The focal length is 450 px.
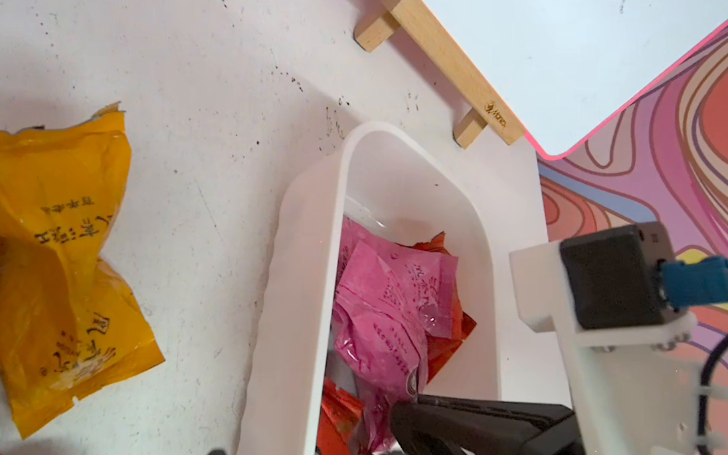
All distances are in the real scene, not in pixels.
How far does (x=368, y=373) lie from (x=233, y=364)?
0.073 metres

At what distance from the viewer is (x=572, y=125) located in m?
0.495

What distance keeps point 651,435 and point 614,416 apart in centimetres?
1.3

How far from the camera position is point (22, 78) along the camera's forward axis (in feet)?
0.555

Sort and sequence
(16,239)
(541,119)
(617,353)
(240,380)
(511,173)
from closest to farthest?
(16,239), (617,353), (240,380), (541,119), (511,173)

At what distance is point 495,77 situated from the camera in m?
0.424

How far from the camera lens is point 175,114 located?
0.736 feet

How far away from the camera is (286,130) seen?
11.30 inches

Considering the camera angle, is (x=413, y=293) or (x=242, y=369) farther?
(x=413, y=293)

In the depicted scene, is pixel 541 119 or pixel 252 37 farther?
pixel 541 119

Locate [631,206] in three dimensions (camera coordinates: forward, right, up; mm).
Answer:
(655, 351, 27)

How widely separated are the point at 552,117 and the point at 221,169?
36.6 centimetres

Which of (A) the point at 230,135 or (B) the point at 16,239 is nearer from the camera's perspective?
(B) the point at 16,239

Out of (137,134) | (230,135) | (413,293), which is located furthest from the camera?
(413,293)

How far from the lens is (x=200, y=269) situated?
8.58 inches

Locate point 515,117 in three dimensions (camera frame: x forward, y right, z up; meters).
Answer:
(0.437, 0.136, 0.096)

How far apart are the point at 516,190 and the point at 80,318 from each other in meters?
0.529

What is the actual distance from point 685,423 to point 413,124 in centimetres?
29.6

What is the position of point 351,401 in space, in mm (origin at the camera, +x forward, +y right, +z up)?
(241, -8, -87)

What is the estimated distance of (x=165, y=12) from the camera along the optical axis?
23.1 centimetres

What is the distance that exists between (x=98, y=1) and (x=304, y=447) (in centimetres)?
21.6

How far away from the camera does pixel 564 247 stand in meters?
0.181

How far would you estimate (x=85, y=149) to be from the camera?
0.443ft
